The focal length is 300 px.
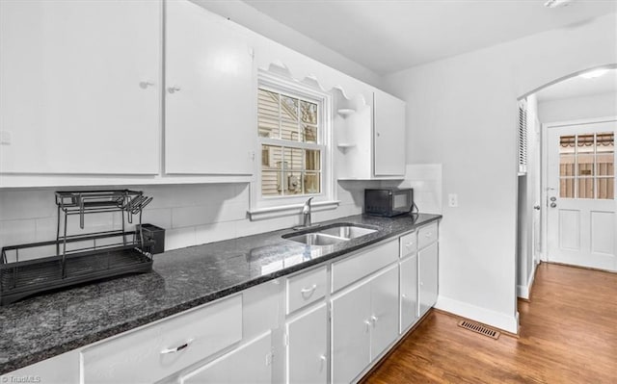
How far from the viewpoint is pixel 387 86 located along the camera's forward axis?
10.9ft

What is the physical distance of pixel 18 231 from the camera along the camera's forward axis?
46.4 inches

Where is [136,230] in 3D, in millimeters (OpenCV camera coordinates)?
(-822, 184, 1435)

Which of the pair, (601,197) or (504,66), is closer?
(504,66)

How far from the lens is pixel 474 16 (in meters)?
2.15

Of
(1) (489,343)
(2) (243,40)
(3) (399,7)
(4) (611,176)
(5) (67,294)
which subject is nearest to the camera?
(5) (67,294)

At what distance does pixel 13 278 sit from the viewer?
3.35 ft

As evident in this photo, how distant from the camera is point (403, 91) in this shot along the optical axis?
3188 millimetres

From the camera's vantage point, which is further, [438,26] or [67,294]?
[438,26]

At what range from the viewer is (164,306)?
940 millimetres

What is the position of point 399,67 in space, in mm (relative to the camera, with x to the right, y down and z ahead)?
(948, -1294, 3123)

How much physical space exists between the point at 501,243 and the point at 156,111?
2.82m

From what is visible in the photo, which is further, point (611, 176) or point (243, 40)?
point (611, 176)

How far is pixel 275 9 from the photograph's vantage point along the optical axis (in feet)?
6.69

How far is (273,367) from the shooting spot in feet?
4.31

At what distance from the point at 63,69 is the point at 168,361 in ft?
3.36

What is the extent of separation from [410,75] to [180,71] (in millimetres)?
2540

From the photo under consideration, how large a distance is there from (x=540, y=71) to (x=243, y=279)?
278 cm

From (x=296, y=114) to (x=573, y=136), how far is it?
4.25m

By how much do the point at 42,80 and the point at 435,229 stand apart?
2911 millimetres

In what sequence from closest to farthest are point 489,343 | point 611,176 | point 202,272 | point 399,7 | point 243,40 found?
point 202,272 < point 243,40 < point 399,7 < point 489,343 < point 611,176

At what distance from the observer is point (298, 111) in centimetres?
252

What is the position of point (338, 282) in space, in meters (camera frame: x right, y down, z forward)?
(0.17, 0.50, 1.65)
